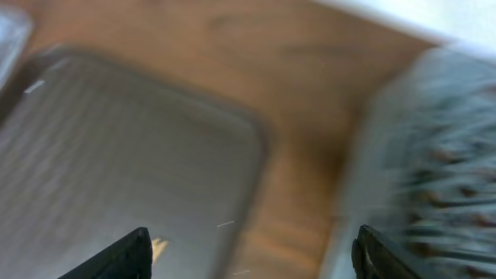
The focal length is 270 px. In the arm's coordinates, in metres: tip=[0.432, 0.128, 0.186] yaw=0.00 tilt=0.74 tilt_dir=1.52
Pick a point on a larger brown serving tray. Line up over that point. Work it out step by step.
Larger brown serving tray: at (119, 154)
Where the gripper would land: (239, 242)
Gap right in the image ~ -0.132 m
Gap up in the image ~ 0.088 m
Image right, in the arm's axes = (cos(yaw), sin(yaw)) = (cos(0.00), sin(0.00)) = (1.000, 0.000)
Image up, in the arm's axes = (-sin(yaw), cos(yaw)) = (0.000, 1.000)
Move = gap right * image right + gap up * image up = -0.132 * (1.000, 0.000) + 0.088 * (0.000, 1.000) = (-0.132, 0.088) m
New position = tip + move = (0.432, 0.128) + (-0.132, 0.088) = (0.300, 0.216) m
Distance to move = sqrt((-0.132)**2 + 0.088**2) = 0.159 m
Lined up before the move (within 0.02 m)? 0.159 >= 0.02, so no
